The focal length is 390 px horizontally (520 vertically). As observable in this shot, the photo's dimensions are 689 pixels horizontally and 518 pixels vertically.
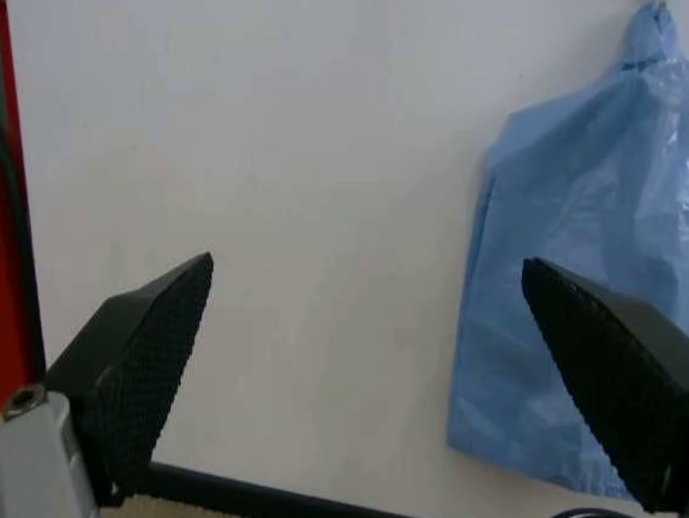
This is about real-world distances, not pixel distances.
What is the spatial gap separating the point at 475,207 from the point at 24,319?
2.324 feet

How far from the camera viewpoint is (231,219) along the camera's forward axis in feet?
1.758

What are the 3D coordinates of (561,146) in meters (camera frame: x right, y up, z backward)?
(0.256, 0.100, -0.464)

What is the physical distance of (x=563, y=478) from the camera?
508 mm

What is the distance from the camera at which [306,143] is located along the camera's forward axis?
1.659 feet

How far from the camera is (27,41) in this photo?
20.03 inches

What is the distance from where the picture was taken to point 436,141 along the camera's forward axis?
493 millimetres

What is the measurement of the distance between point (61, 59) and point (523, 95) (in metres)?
0.596

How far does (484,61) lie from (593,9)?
125mm

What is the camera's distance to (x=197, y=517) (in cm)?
62.1

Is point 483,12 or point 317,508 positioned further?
point 317,508

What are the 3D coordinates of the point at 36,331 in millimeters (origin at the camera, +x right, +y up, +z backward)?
(-510, -89, -630)

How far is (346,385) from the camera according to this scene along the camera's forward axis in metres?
0.574

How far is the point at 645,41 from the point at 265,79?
431 millimetres

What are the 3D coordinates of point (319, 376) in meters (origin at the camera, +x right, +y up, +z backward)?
(-0.036, -0.130, -0.575)

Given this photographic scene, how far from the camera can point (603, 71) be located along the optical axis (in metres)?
0.463

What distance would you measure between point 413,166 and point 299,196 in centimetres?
15.2

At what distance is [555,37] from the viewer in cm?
45.9

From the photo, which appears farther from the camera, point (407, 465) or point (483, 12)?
point (407, 465)

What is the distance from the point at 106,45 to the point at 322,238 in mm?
339
